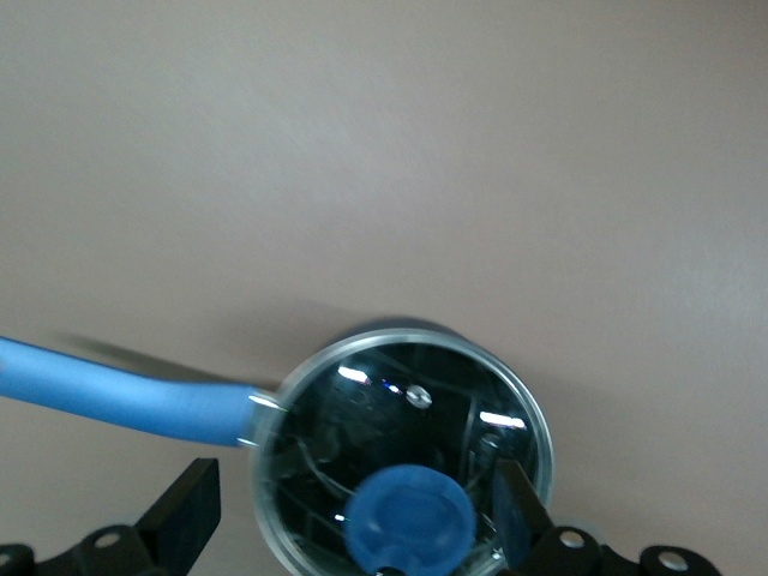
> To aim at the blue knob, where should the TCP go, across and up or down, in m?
Right: 0.021 m, then down: 0.050 m.
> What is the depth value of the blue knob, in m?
0.218 m.
